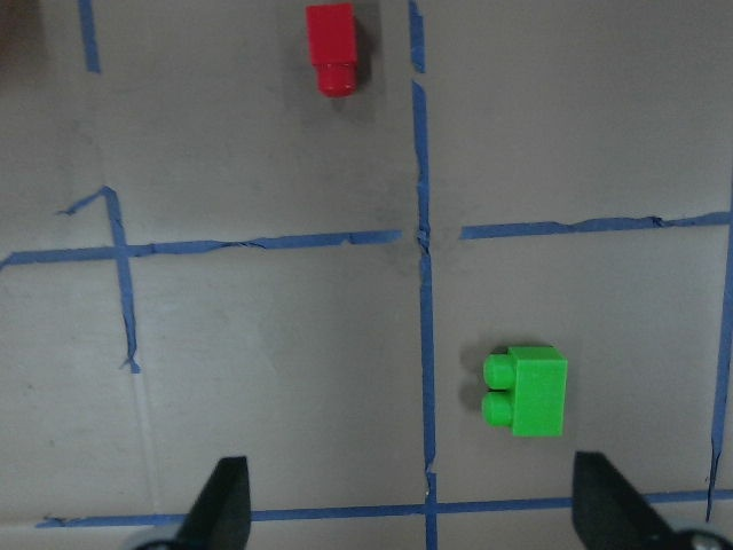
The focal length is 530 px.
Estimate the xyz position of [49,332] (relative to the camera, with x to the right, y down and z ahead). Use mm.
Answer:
(-261, 47, 434)

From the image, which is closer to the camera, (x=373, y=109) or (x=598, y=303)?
(x=373, y=109)

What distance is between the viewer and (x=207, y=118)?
398 millimetres

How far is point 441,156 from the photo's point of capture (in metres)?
0.40

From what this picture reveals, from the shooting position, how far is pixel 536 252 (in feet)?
1.36

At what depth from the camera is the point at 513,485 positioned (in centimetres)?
45.7

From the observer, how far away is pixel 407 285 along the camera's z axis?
0.42m

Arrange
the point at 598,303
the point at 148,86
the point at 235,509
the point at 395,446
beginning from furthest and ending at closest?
1. the point at 395,446
2. the point at 598,303
3. the point at 148,86
4. the point at 235,509

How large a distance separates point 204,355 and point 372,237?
16.9 centimetres

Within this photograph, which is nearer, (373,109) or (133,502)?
(373,109)

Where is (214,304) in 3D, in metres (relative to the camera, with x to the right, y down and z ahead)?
(-0.124, 0.023, 0.428)

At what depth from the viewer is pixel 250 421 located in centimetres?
44.8

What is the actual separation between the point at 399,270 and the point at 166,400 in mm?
222

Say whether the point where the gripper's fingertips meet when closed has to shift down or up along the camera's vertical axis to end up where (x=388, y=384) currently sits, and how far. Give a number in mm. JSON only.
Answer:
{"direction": "down", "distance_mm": 33}

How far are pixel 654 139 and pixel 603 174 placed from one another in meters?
0.04

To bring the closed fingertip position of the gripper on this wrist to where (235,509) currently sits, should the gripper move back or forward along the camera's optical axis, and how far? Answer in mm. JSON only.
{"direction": "back", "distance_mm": 29}

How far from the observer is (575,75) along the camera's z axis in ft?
1.27

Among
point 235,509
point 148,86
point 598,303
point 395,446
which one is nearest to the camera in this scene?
point 235,509

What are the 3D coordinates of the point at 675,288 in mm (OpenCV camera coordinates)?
(241, 10, 419)

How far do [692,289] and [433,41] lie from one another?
27.7cm

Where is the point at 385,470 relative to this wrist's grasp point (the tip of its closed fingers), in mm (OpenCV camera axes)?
(2, 109, 295)

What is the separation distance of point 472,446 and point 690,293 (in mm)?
213

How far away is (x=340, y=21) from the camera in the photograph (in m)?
0.35

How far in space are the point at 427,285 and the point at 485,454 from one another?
155 millimetres

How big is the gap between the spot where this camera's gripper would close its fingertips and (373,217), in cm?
27.1

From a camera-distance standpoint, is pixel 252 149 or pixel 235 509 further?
pixel 252 149

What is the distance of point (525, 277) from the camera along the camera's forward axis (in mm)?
419
